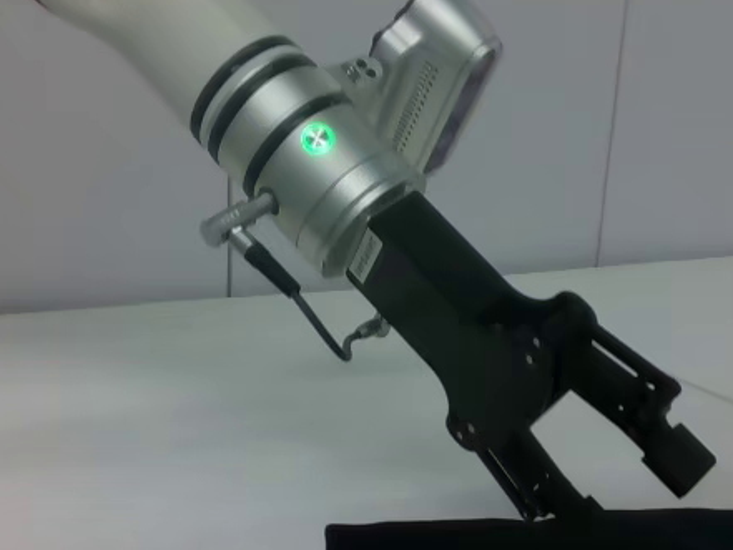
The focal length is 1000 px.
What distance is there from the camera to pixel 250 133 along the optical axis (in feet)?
1.344

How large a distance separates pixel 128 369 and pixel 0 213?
195 mm

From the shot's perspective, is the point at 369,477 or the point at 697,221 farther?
the point at 697,221

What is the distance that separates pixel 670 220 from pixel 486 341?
0.726 m

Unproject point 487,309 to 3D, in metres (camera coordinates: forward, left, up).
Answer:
(0.378, -0.046, -0.013)

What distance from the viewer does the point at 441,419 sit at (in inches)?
22.74

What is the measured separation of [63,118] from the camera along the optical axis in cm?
75.6

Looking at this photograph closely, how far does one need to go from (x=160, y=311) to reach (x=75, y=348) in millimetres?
108

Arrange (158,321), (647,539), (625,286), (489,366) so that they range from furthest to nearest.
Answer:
1. (625,286)
2. (158,321)
3. (647,539)
4. (489,366)

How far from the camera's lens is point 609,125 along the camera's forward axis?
38.63 inches

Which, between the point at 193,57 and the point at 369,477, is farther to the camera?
the point at 369,477

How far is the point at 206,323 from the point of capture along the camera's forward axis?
752 millimetres

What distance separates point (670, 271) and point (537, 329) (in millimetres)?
676

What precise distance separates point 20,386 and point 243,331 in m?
0.179

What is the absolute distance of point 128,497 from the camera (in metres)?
0.463

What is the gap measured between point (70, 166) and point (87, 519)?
39.0cm

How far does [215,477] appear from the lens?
489 millimetres

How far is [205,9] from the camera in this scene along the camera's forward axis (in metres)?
0.414

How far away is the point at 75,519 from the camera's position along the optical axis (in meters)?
0.441

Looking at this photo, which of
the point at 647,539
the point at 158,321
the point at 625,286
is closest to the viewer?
the point at 647,539

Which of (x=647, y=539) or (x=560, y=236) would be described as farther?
(x=560, y=236)

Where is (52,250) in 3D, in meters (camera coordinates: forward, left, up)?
(0.775, 0.241, 0.019)

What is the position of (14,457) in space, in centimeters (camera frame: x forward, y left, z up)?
(50.2, 17.5, -9.1)
